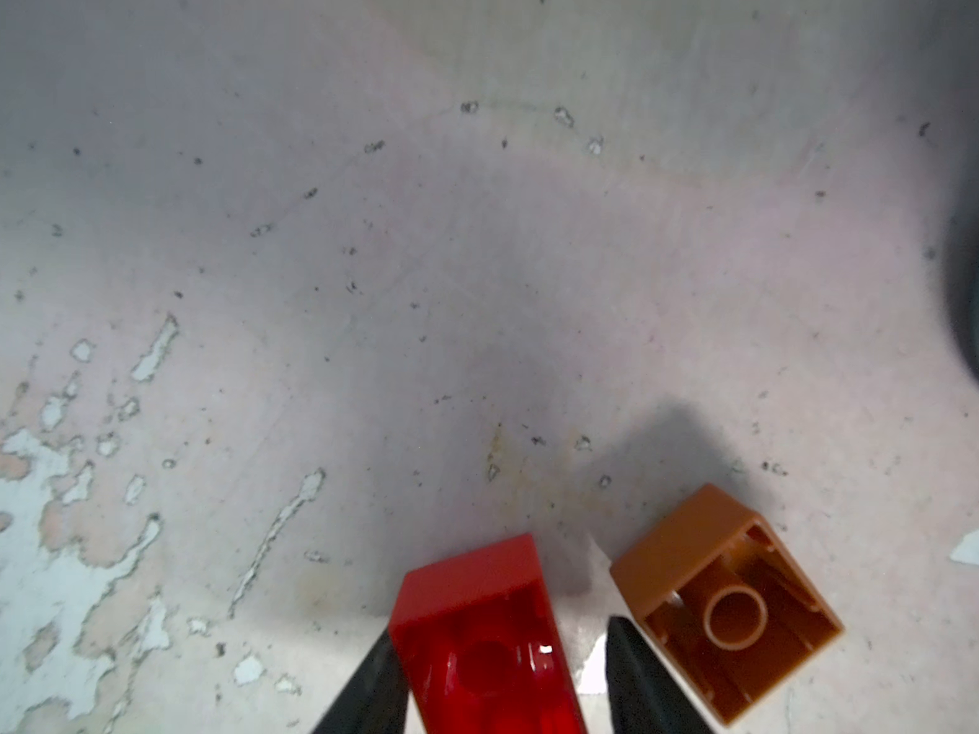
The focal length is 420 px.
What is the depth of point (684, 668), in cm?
8.7
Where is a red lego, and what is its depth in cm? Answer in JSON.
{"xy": [474, 636], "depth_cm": 8.5}
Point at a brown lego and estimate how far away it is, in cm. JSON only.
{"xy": [718, 592], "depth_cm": 8.7}
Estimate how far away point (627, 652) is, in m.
0.08
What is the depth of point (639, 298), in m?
0.10
